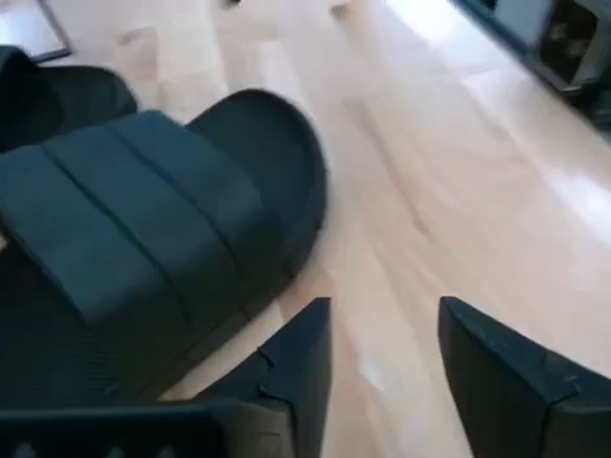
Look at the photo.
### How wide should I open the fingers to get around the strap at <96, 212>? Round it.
3 in

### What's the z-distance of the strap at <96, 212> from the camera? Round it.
6 in

